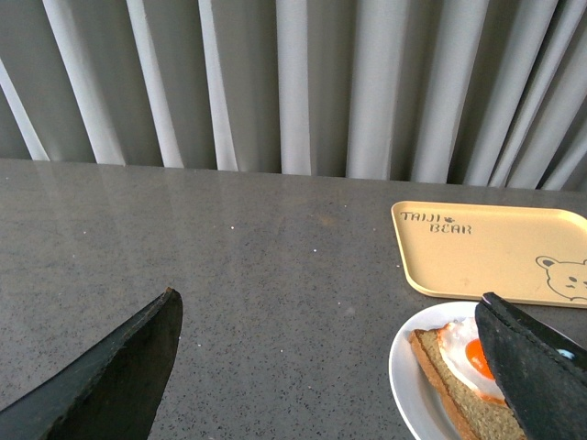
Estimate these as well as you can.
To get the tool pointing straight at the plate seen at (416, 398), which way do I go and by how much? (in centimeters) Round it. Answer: right 10, down 21
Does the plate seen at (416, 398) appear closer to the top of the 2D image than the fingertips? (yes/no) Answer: no
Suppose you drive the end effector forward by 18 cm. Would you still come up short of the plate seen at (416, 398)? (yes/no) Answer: no
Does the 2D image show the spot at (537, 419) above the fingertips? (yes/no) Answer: no
